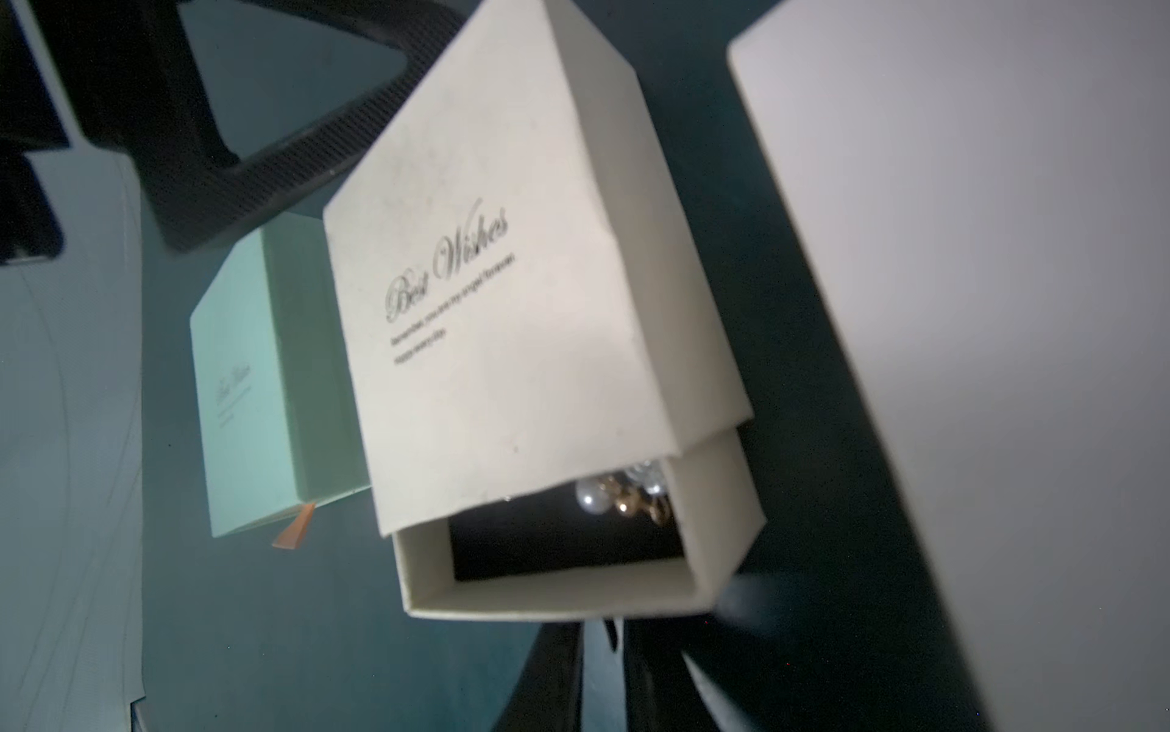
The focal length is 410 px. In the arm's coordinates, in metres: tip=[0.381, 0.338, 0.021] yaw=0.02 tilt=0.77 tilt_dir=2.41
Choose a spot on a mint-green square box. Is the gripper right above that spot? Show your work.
Mint-green square box: pixel (278, 413)
Going straight down, the gripper lands at: (629, 582)
Error right in the picture ~ -0.105 m
Error up in the picture ~ 0.036 m
Picture right, in the arm's axes = (cos(yaw), sin(yaw)) = (cos(0.02), sin(0.02)) = (1.000, 0.020)
Picture up, in the arm's axes = (-sin(yaw), cos(yaw)) = (-0.020, 1.000)
Move = error right * picture right + error up * picture up = -0.105 * (1.000, 0.020) + 0.036 * (-0.020, 1.000) = (-0.106, 0.034) m
New position = tip + move = (0.381, 0.338) + (-0.106, 0.034) = (0.275, 0.372) m
Length of the move = sqrt((-0.106)**2 + 0.034**2) = 0.111 m
Lined up (within 0.02 m)? 0.111 >= 0.02, so no
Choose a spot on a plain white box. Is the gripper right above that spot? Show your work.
Plain white box: pixel (542, 364)
Going straight down, the gripper lands at: (629, 582)
Error right in the picture ~ 0.006 m, ignoring height (the point only appears left of the landing spot because of the viewpoint)
Error up in the picture ~ 0.050 m
Picture right, in the arm's axes = (cos(yaw), sin(yaw)) = (cos(0.02), sin(0.02)) = (1.000, 0.020)
Picture up, in the arm's axes = (-sin(yaw), cos(yaw)) = (-0.020, 1.000)
Move = error right * picture right + error up * picture up = 0.006 * (1.000, 0.020) + 0.050 * (-0.020, 1.000) = (0.005, 0.050) m
New position = tip + move = (0.381, 0.338) + (0.005, 0.050) = (0.386, 0.388) m
Length of the move = sqrt(0.005**2 + 0.050**2) = 0.050 m
Lined up (within 0.02 m)? 0.050 >= 0.02, so no
